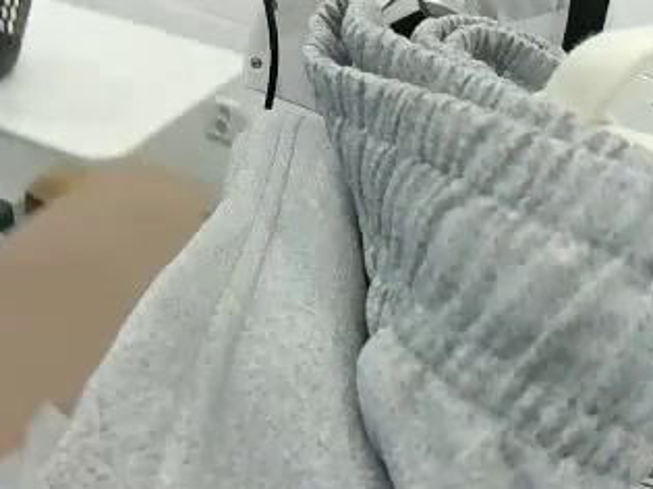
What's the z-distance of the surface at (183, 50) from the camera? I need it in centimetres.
126.1 cm.
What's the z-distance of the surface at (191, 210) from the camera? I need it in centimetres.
79.4 cm.
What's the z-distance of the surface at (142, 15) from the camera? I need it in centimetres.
177.5 cm.
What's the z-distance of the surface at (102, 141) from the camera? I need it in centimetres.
88.2 cm.
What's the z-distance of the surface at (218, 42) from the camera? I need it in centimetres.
177.3 cm.
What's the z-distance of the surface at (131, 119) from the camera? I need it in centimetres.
96.7 cm.
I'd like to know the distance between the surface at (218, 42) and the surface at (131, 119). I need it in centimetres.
87.0 cm.
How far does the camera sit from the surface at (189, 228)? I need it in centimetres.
76.1 cm.
